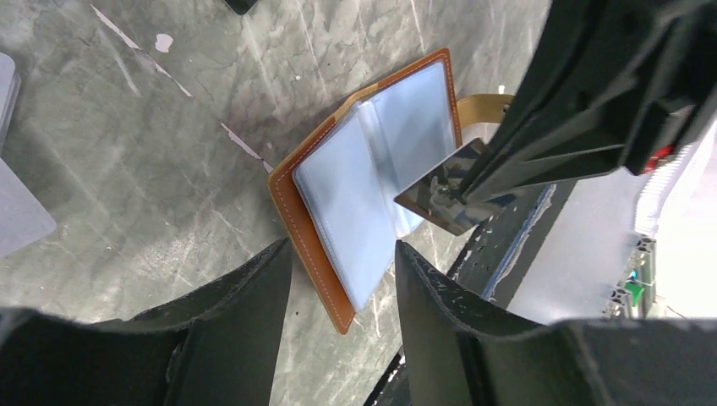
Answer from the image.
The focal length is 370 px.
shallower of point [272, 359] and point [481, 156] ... Point [272, 359].
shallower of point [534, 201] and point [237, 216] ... Point [237, 216].
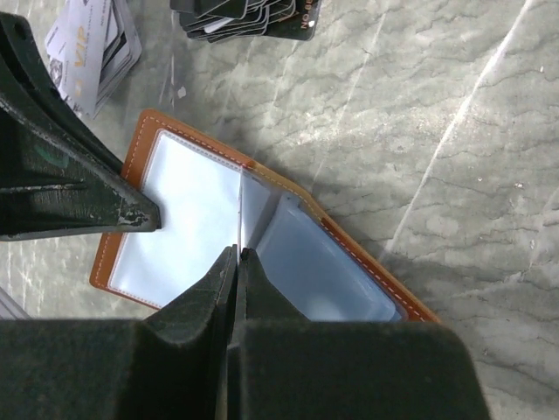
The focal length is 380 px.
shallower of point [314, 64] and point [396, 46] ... Point [396, 46].
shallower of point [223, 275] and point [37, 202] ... Point [223, 275].
